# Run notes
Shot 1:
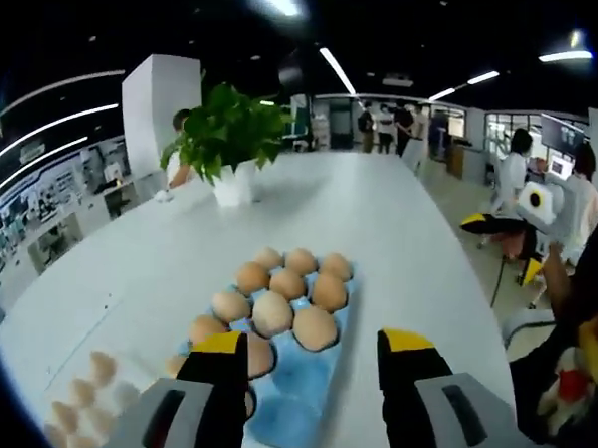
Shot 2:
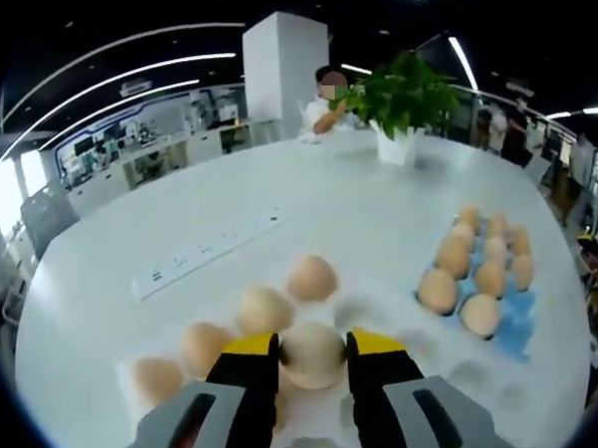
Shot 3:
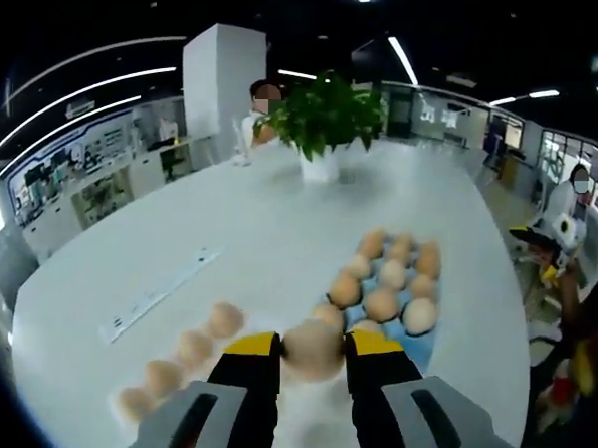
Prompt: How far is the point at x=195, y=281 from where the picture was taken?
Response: 31.5cm

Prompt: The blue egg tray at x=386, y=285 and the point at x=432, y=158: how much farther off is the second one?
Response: 86.5cm

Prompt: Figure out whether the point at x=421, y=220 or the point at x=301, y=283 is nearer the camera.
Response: The point at x=301, y=283

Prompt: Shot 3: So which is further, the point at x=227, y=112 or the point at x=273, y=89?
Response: The point at x=227, y=112

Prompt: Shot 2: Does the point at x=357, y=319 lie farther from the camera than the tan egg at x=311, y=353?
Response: Yes

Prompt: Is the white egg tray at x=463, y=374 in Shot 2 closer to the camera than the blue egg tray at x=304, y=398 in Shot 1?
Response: Yes

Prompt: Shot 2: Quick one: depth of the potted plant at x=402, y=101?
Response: 42.3cm

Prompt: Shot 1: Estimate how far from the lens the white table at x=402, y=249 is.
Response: 34.8cm

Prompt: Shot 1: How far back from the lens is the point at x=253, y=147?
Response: 53.5cm

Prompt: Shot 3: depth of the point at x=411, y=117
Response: 524.0cm

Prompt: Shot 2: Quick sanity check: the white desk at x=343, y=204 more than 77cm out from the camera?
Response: No

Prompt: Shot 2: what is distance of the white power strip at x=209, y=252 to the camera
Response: 27.9cm

